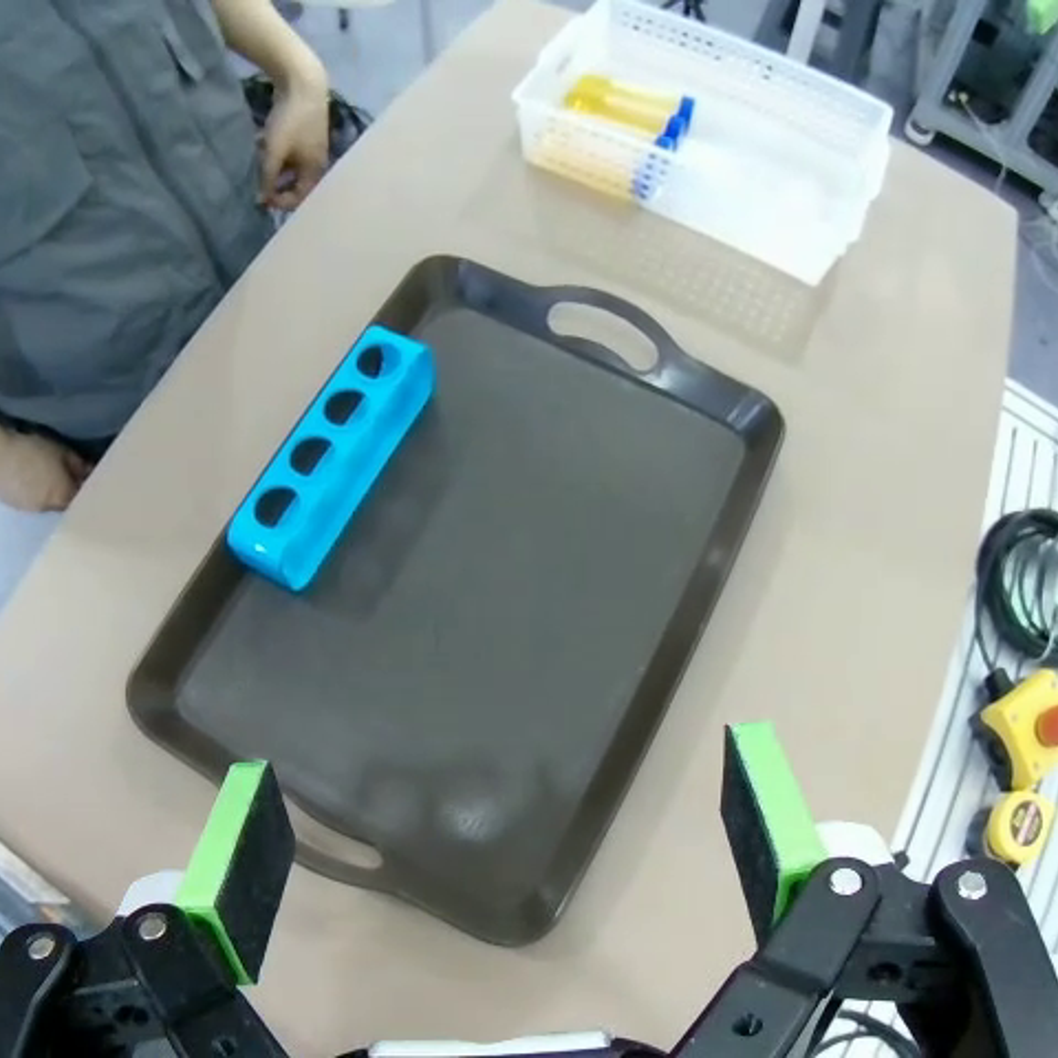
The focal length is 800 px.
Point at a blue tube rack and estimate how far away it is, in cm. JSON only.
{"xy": [318, 479], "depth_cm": 46.3}
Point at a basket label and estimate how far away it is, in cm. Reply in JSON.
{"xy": [18, 876], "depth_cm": 40.5}
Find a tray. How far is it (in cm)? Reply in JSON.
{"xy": [455, 704], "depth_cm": 47.1}
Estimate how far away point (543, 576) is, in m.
0.497
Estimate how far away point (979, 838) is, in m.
0.529
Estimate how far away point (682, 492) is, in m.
0.513
